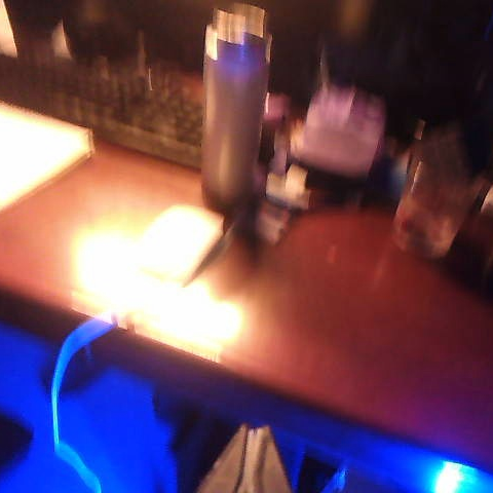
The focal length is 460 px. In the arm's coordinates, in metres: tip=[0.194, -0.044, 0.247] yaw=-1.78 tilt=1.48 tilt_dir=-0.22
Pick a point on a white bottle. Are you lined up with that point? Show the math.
White bottle: at (235, 102)
Going straight down, the gripper lands: below the picture
Gap right in the picture ≈ -0.053 m
Gap up in the picture ≈ 0.426 m
Picture right, in the arm's axes = (cos(yaw), sin(yaw)) = (cos(-1.78), sin(-1.78)) = (-0.208, -0.978)
Picture up, in the arm's axes = (-sin(yaw), cos(yaw)) = (0.978, -0.208)
Move = gap right * picture right + gap up * picture up = -0.053 * (-0.208, -0.978) + 0.426 * (0.978, -0.208) = (0.428, -0.037) m
Goal = tip + move = (0.194, -0.044) + (0.428, -0.037) = (0.622, -0.081) m
Distance to move = sqrt(0.428^2 + (-0.037)^2) = 0.430 m
Lined up (within 0.02 m)? 0.430 >= 0.02, so no
